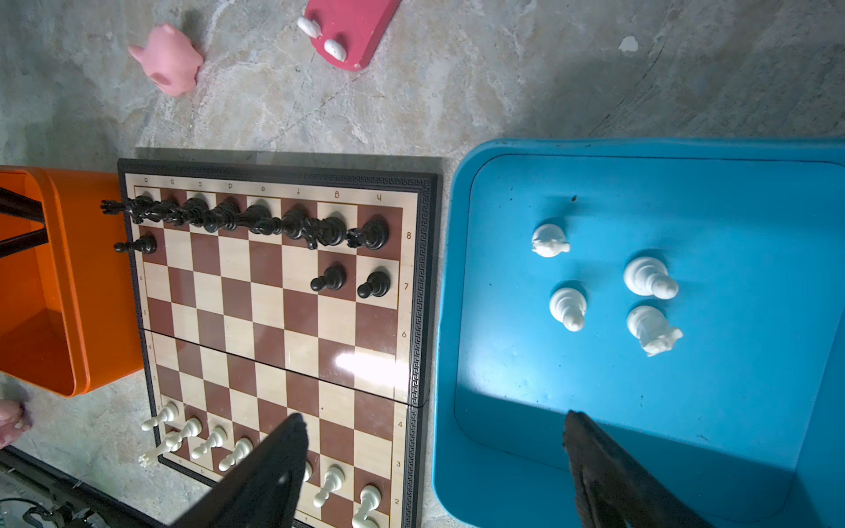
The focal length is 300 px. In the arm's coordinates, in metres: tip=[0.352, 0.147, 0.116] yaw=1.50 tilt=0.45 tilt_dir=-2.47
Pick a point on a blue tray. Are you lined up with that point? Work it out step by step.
Blue tray: pixel (726, 413)
Spot straight below the gripper: (480, 320)
Offset right in the image: about 0.134 m
Offset up in the image: about -0.036 m
Image right, in the arm's axes = (cos(yaw), sin(yaw)) = (cos(1.50), sin(1.50)) = (0.071, 0.997)
Image up, in the arm's axes = (-sin(yaw), cos(yaw)) = (-0.997, 0.071)
Move = offset right * image right + offset up * image up = 0.134 * (0.071, 0.997) + (-0.036) * (-0.997, 0.071) = (0.045, 0.131) m
Goal = tip + move = (0.352, 0.147) + (0.045, 0.131) = (0.397, 0.278) m
Length of the move = sqrt(0.045^2 + 0.131^2) = 0.139 m
Lined up (within 0.02 m)? 0.139 >= 0.02, so no
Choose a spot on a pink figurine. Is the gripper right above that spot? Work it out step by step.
Pink figurine: pixel (171, 61)
Spot straight below the gripper: (480, 320)
Offset right in the image: about -0.221 m
Offset up in the image: about 0.166 m
Image right, in the arm's axes = (cos(yaw), sin(yaw)) = (cos(1.50), sin(1.50)) = (0.071, 0.997)
Image up, in the arm's axes = (-sin(yaw), cos(yaw)) = (-0.997, 0.071)
Move = offset right * image right + offset up * image up = -0.221 * (0.071, 0.997) + 0.166 * (-0.997, 0.071) = (-0.181, -0.209) m
Goal = tip + move = (0.352, 0.147) + (-0.181, -0.209) = (0.171, -0.062) m
Length of the move = sqrt((-0.181)^2 + (-0.209)^2) = 0.276 m
Lined up (within 0.02 m)? 0.276 >= 0.02, so no
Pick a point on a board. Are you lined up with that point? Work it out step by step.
Board: pixel (259, 349)
Spot straight below the gripper: (480, 320)
Offset right in the image: about -0.174 m
Offset up in the image: about -0.036 m
Image right, in the arm's axes = (cos(yaw), sin(yaw)) = (cos(1.50), sin(1.50)) = (0.071, 0.997)
Image up, in the arm's axes = (-sin(yaw), cos(yaw)) = (-0.997, 0.071)
Move = offset right * image right + offset up * image up = -0.174 * (0.071, 0.997) + (-0.036) * (-0.997, 0.071) = (0.024, -0.176) m
Goal = tip + move = (0.352, 0.147) + (0.024, -0.176) = (0.376, -0.029) m
Length of the move = sqrt(0.024^2 + (-0.176)^2) = 0.178 m
Lined up (within 0.02 m)? 0.178 >= 0.02, so no
